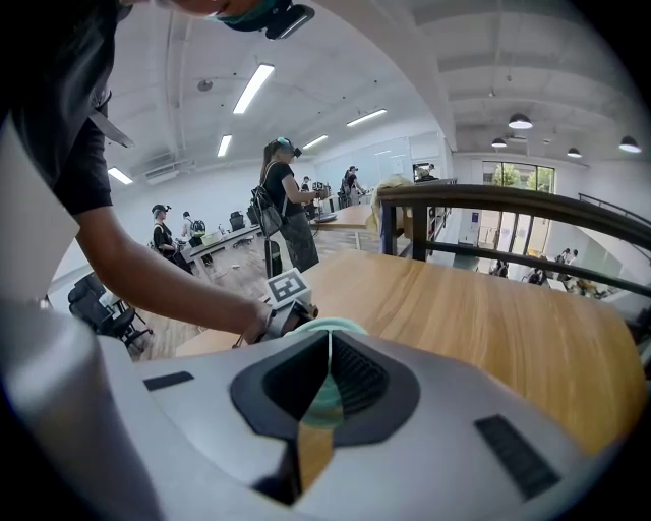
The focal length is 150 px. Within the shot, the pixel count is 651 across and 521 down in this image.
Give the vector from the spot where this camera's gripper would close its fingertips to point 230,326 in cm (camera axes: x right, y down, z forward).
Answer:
(-15.5, 6.0, 10.7)

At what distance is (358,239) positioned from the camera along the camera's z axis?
7.679ft

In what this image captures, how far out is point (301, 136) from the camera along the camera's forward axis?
4.88 m

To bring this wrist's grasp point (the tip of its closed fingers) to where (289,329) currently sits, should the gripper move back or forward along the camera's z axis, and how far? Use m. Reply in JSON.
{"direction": "forward", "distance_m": 0.093}

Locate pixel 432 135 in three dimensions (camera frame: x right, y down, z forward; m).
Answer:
(2.881, -3.389, 3.138)

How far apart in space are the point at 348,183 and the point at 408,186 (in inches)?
150.11

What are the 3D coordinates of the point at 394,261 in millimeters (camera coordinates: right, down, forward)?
(250, 15, 569)

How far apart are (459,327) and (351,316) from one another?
0.25 meters

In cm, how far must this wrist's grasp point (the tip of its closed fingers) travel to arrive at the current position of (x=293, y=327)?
12.1

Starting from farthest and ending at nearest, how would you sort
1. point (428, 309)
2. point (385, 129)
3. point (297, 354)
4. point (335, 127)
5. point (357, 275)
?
point (335, 127)
point (385, 129)
point (357, 275)
point (428, 309)
point (297, 354)

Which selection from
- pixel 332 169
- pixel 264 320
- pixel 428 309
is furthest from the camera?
pixel 332 169

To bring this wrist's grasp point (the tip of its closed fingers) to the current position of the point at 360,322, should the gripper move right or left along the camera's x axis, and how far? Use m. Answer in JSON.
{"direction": "right", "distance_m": 0.080}

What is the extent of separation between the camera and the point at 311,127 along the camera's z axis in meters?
4.36

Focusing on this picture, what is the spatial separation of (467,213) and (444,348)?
192.30 inches

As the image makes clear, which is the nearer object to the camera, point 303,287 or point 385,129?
point 303,287

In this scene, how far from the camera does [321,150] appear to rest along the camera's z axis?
206.51 inches

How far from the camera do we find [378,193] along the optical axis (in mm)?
640

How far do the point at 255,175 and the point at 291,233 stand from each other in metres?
5.49

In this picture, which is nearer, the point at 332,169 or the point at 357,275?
the point at 357,275

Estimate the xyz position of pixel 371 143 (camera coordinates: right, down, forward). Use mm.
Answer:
(1364, -3660, 4226)

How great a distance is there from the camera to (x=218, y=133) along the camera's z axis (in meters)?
3.17

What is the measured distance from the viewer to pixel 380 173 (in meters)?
4.46

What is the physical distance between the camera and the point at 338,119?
12.982ft

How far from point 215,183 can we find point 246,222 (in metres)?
1.78

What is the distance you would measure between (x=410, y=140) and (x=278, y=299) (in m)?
5.41

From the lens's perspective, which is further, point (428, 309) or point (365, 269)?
point (365, 269)

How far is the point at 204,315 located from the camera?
7.78 inches
